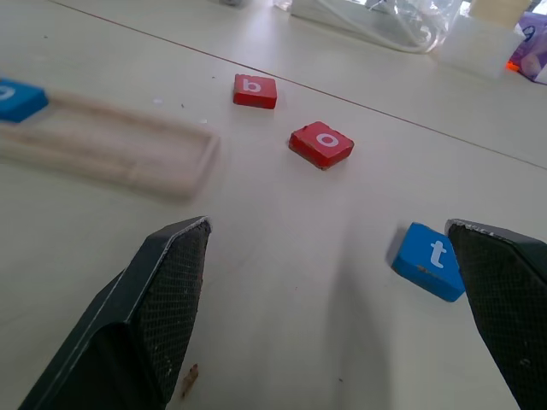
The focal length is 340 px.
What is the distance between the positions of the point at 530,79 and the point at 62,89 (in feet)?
1.89

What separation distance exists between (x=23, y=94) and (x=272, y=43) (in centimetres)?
24.4

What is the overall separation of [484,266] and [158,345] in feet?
0.25

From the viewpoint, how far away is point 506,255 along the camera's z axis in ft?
0.24

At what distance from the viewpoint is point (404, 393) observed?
0.11 m

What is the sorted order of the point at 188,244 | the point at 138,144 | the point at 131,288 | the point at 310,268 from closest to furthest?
the point at 131,288 < the point at 188,244 < the point at 310,268 < the point at 138,144

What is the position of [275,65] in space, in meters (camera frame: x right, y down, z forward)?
(0.006, -0.127, 0.306)

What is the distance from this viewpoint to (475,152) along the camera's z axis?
0.26 metres

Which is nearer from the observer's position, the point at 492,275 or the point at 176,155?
the point at 492,275

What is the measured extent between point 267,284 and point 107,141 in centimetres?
11.4

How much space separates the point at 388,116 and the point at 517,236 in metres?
0.22

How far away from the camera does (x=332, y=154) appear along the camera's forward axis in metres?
0.20

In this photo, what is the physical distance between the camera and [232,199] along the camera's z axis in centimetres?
16.4

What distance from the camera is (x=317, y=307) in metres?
0.13

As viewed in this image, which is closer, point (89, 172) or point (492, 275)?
point (492, 275)

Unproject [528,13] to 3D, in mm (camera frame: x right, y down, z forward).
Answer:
(351, -260, 454)

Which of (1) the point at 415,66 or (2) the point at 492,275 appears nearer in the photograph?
(2) the point at 492,275

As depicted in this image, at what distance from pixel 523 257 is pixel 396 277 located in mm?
85

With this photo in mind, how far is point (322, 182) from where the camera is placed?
7.55 inches

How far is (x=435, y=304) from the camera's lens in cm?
14.3

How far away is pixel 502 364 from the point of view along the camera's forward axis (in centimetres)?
7.4

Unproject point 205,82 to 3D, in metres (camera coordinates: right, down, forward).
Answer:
(-0.048, -0.092, 0.252)

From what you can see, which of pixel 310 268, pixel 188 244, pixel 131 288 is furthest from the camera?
pixel 310 268
